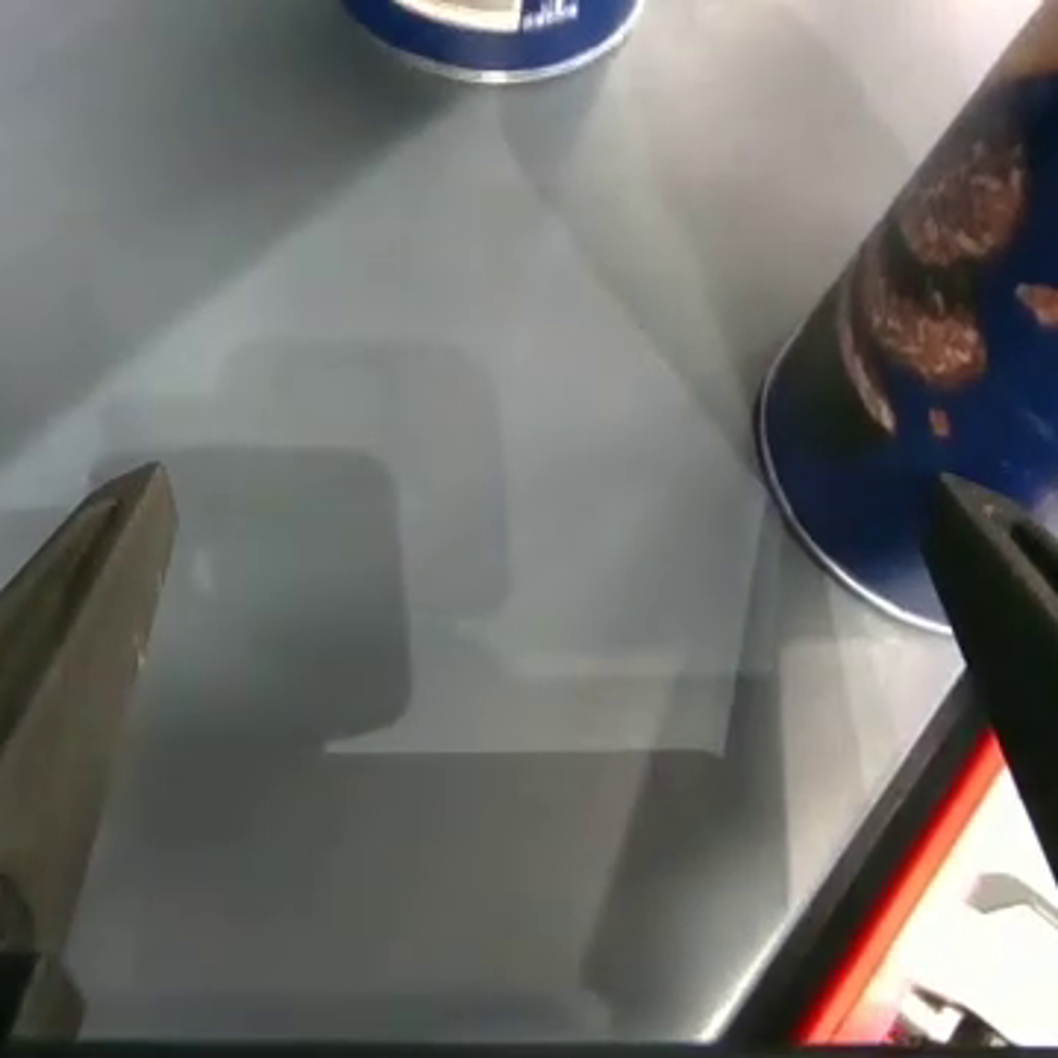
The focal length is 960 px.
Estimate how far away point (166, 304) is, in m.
0.169
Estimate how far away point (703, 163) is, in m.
0.188
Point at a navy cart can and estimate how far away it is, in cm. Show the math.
Location: (492, 42)
Opposite edges: (383, 41), (618, 41)
Size in pixels = 618 − 383 = 235 px
Actual size ≈ 4.7 cm
Distance from the camera = focal length × actual size / size in pixels = 960 × 4.7 / 235 = 19.2 cm
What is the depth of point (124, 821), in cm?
13.7
